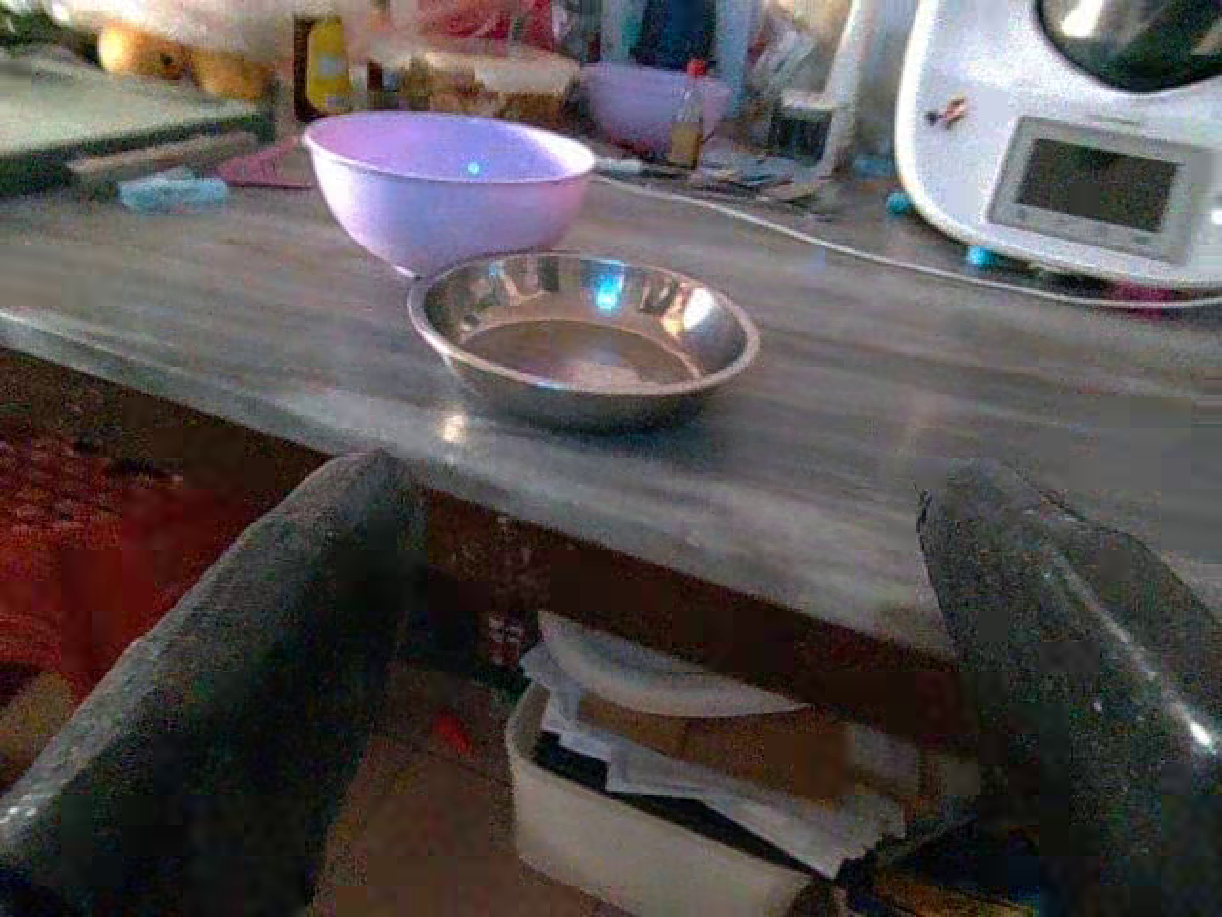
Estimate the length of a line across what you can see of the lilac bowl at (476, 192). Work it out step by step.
Actual span ≈ 12.5 cm
Opposite edges: (321, 192), (585, 192)
Span in the image = 585 − 321 = 264 px
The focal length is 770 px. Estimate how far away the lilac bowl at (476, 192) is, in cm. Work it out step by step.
Distance = focal length × actual span ÷ span in the image = 770 × 12.5 ÷ 264 = 36.5 cm
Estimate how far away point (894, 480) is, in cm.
28.1
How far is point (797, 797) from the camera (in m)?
0.674
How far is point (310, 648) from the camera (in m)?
0.068
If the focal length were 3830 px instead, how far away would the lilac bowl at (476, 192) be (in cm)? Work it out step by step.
Distance = focal length × actual span ÷ span in the image = 3830 × 12.5 ÷ 264 = 181.3 cm
